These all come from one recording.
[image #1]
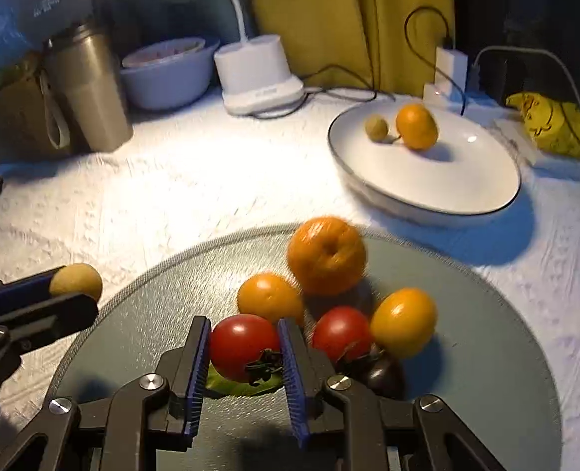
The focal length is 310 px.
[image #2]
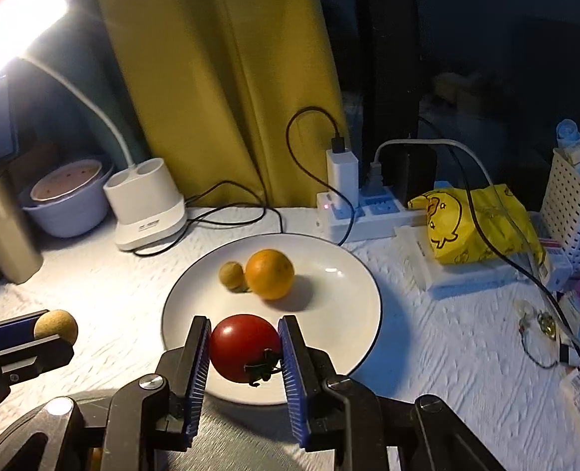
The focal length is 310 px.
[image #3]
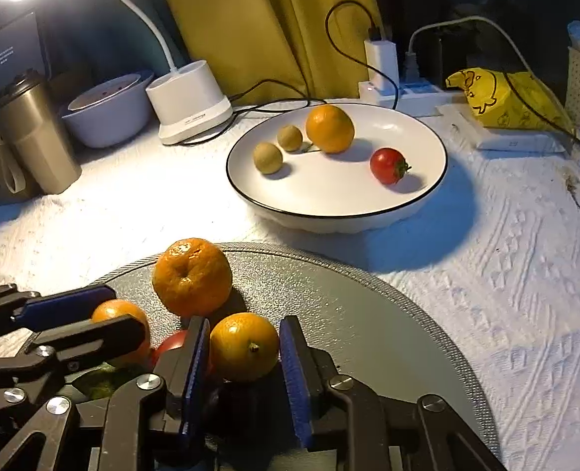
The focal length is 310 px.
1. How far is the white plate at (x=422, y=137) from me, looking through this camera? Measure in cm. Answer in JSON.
{"result_cm": 23.9}
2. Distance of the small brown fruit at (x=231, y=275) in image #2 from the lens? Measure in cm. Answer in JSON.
{"result_cm": 27.4}
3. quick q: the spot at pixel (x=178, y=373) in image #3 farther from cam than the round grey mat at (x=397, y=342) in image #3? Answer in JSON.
{"result": false}
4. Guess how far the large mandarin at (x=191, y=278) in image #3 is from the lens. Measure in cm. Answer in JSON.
{"result_cm": 14.8}
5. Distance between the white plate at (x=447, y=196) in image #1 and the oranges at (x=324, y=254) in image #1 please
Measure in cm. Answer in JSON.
{"result_cm": 14.0}
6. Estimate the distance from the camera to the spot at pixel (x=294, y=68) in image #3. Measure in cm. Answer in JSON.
{"result_cm": 36.9}
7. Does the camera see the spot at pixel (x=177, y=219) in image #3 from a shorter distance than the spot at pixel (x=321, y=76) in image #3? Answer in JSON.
{"result": true}
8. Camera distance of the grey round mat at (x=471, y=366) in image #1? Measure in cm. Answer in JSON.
{"result_cm": 13.8}
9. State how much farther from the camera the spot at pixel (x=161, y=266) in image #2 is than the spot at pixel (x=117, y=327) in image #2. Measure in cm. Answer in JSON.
{"result_cm": 7.1}
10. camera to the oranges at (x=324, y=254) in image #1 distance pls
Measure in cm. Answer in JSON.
{"result_cm": 15.5}
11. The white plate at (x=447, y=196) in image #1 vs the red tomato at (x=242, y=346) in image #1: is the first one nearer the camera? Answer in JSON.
{"result": false}
